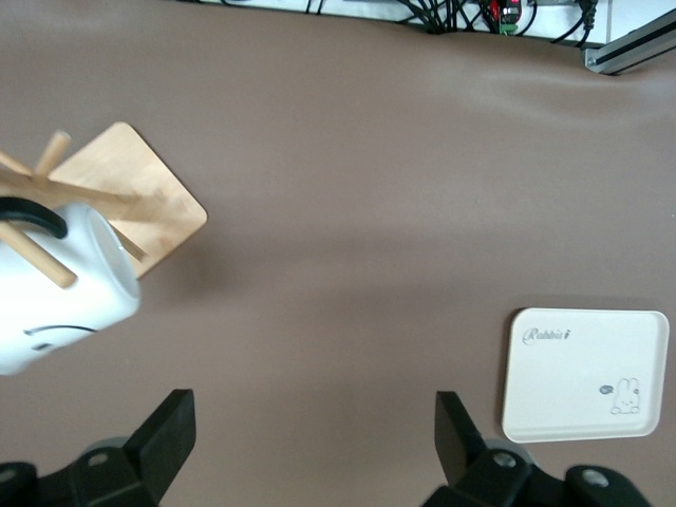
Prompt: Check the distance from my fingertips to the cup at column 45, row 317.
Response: The fingertips are 7.2 in from the cup at column 45, row 317.

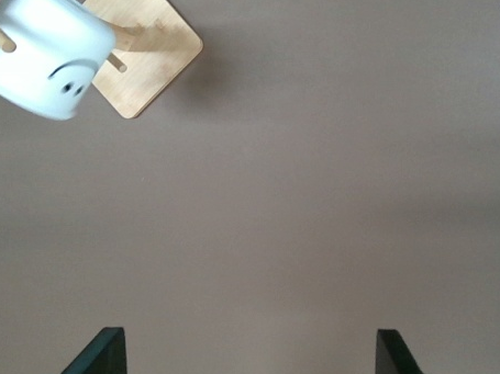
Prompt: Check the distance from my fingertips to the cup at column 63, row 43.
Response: The fingertips are 11.1 in from the cup at column 63, row 43.

